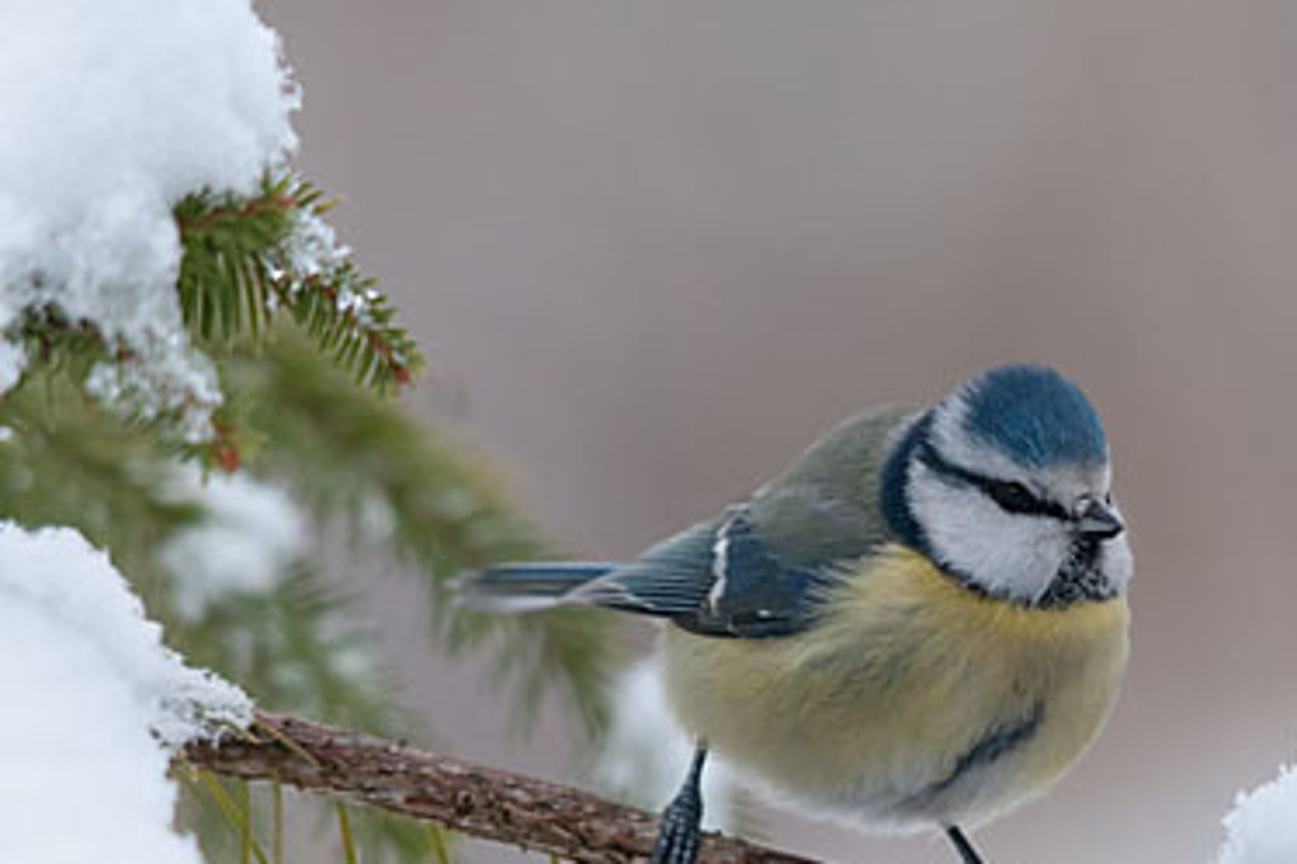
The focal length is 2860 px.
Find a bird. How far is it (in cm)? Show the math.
Position in the image: (889, 622)
Endpoints: (674, 706), (1125, 525)
Apparent size = √((1125 − 674)² + (706 − 525)²) = 486 px
Real size ≈ 7.2 cm
Distance = focal length × real size ÷ apparent size = 2860 × 7.2 ÷ 486 = 42.4 cm
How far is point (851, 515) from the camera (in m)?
0.45
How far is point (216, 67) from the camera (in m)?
0.31
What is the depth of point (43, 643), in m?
0.29
